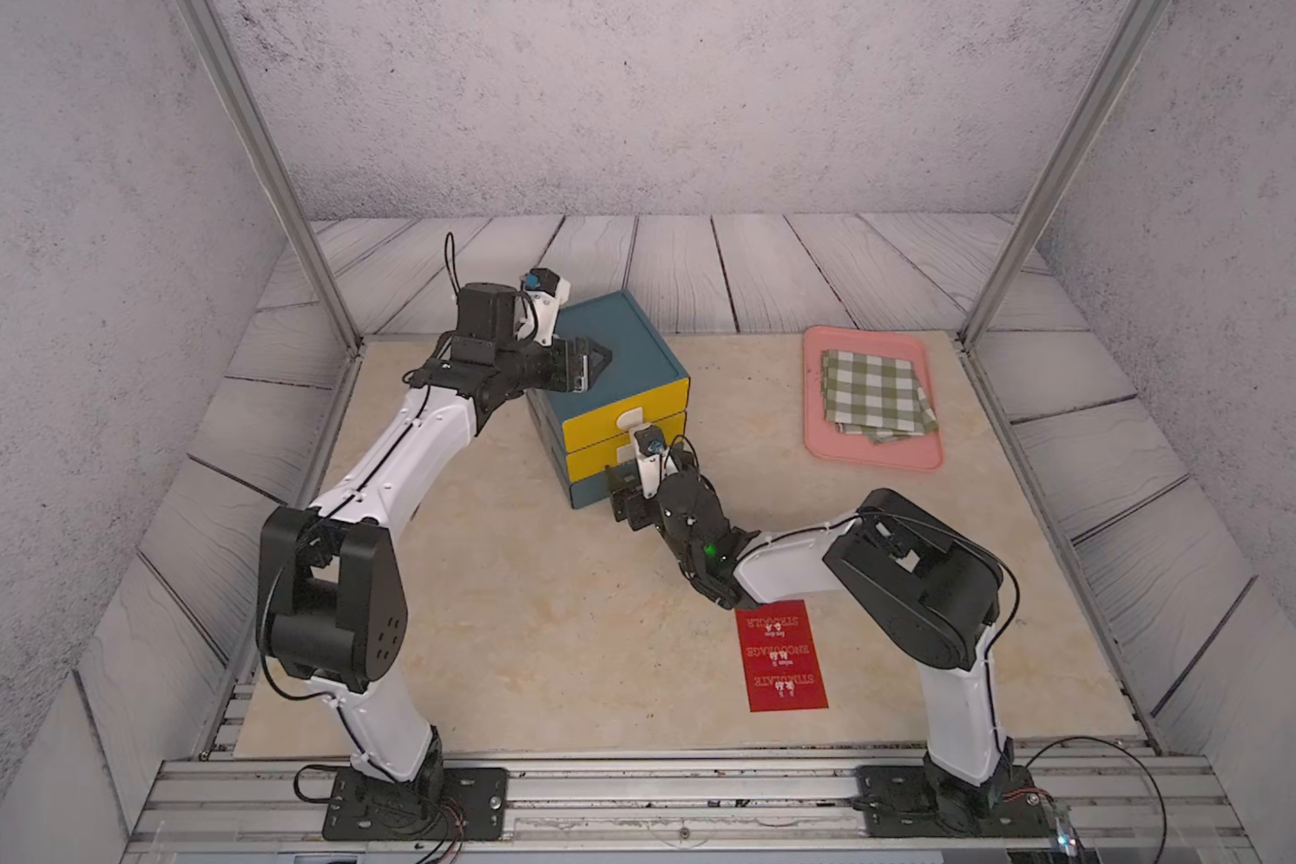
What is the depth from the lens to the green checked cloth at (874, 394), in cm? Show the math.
True size ≈ 17.7 cm
Edge pixels: (822, 394), (925, 394)
Size in pixels = 925 − 822 = 103 px
Focal length ≈ 660 px
Distance from the camera = focal length × true size ÷ size in pixels = 660 × 17.7 ÷ 103 = 113.4 cm
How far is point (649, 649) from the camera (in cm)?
86.2
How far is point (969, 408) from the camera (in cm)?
113.1
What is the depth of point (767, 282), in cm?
118.7
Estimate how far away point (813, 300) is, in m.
1.22
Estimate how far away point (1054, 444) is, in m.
1.05
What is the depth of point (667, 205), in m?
1.07
